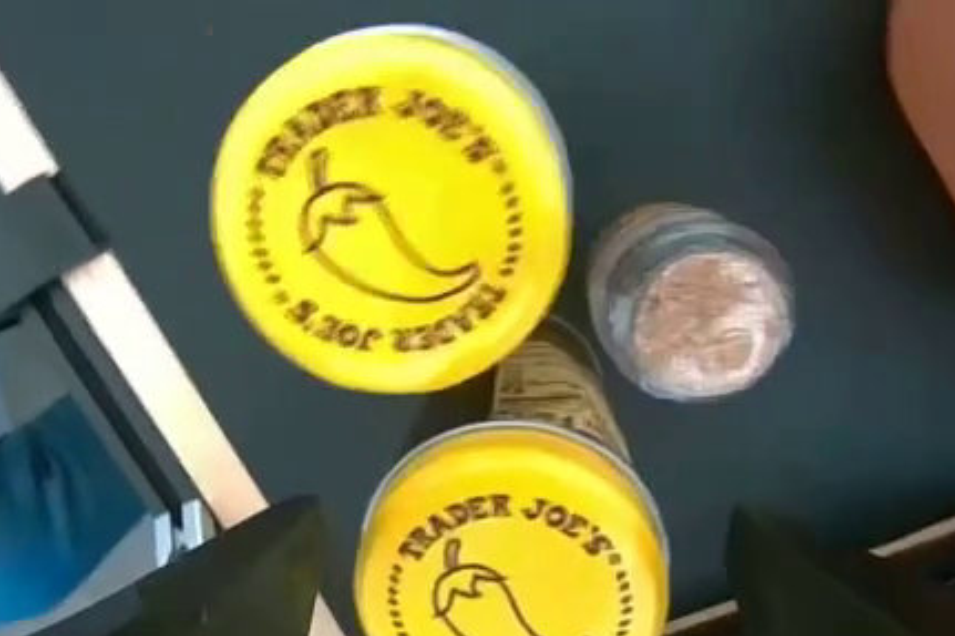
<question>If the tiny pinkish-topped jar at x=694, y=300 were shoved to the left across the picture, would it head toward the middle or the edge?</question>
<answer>the middle</answer>
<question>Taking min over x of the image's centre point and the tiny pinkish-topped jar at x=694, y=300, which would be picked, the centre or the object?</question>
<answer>the centre</answer>
